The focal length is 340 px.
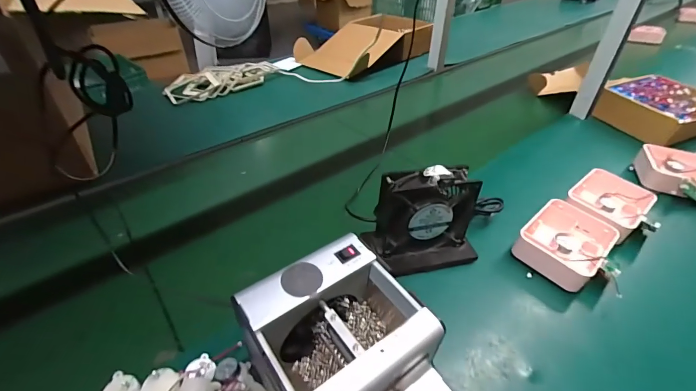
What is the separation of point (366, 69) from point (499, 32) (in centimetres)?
101.6

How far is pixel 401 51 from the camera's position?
111.3 cm

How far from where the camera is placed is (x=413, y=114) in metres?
1.108

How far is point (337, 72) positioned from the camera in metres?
1.062

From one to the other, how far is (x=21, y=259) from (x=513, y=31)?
198.7 centimetres

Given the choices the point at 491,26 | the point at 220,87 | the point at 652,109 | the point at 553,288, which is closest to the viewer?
the point at 553,288

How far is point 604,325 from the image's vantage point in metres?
0.440

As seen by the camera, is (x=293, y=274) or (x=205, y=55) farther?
(x=205, y=55)

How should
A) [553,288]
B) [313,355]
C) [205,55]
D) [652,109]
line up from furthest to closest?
[205,55]
[652,109]
[553,288]
[313,355]

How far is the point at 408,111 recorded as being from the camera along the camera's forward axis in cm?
109.6

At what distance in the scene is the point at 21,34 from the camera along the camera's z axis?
523mm

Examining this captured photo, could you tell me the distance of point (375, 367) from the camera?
24.4cm

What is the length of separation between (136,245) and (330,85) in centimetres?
64.6

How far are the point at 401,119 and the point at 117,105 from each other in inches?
35.19

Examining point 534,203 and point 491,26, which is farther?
point 491,26

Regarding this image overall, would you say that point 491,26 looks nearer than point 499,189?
No

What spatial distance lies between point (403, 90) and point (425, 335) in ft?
3.001

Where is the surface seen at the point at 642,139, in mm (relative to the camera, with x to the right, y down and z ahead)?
(638, -121, 744)

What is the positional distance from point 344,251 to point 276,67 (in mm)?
884

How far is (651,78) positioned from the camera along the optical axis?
82.2 centimetres

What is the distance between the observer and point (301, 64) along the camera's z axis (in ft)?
3.574

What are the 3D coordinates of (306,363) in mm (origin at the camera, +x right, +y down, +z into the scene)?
(-41, 165, 336)

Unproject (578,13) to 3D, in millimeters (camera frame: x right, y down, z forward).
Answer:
(1211, -959, 1808)
